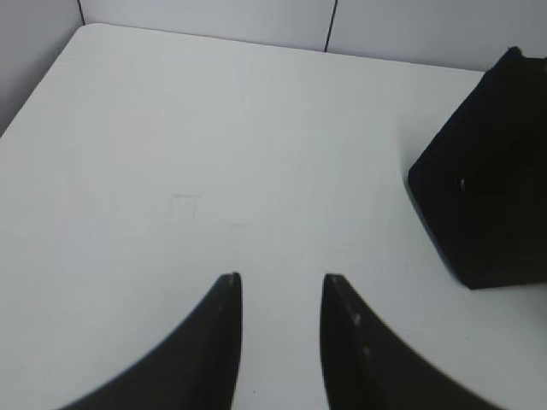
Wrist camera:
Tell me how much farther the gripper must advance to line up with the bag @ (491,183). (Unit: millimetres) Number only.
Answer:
233
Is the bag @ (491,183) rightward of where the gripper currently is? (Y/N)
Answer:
Y
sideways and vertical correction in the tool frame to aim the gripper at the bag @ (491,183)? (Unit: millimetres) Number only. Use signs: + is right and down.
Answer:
[176, 43]
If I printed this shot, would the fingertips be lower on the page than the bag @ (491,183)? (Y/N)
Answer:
Y
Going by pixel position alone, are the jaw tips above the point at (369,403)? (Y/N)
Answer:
Y
